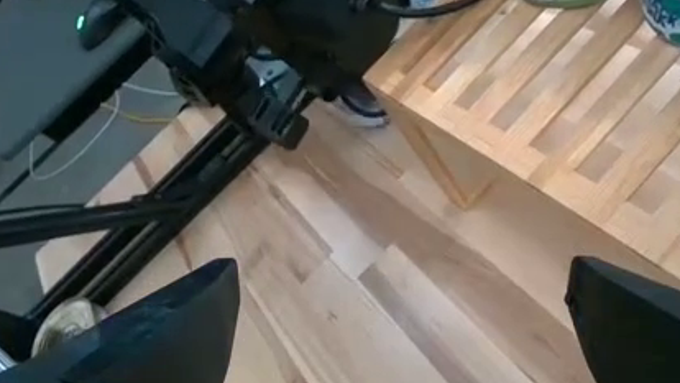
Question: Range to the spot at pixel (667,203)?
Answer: 8.2 in

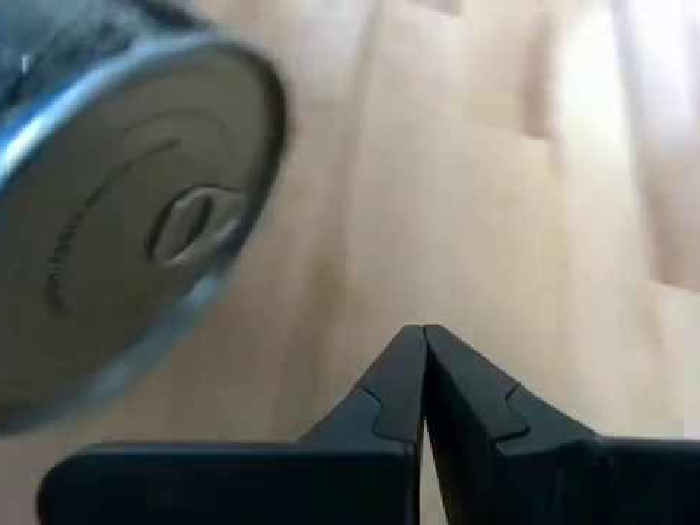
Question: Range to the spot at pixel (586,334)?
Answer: 6.2 in

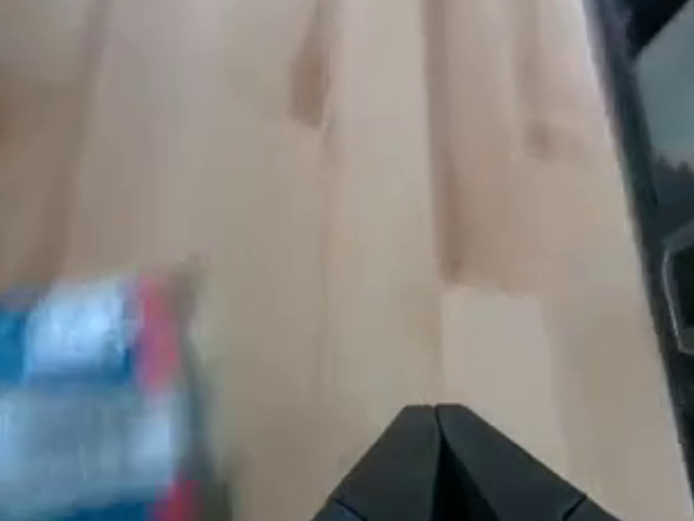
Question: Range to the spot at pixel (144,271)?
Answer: 8.8 in

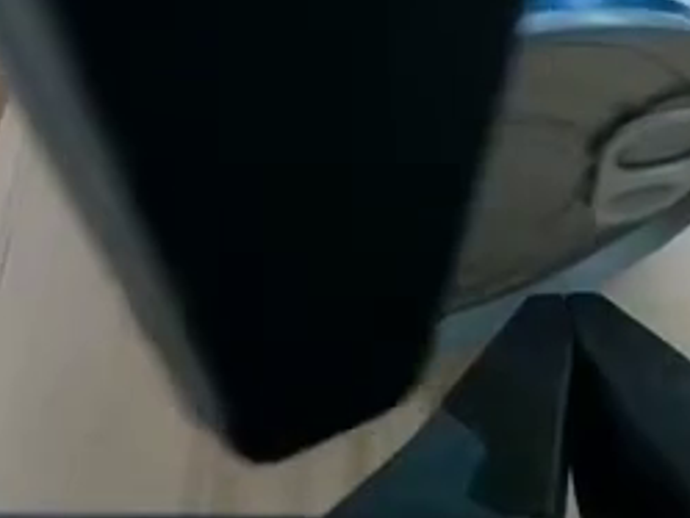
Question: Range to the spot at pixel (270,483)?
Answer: 6.1 in

